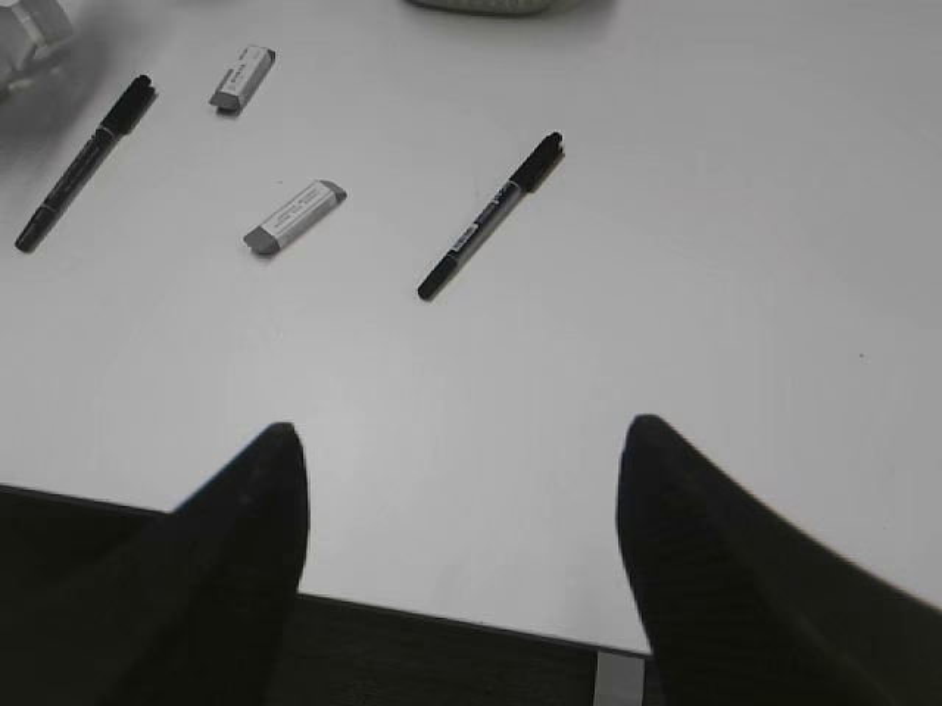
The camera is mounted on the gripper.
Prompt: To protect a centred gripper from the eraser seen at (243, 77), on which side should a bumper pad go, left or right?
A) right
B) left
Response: B) left

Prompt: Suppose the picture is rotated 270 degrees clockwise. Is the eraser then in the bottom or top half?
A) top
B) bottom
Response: B) bottom

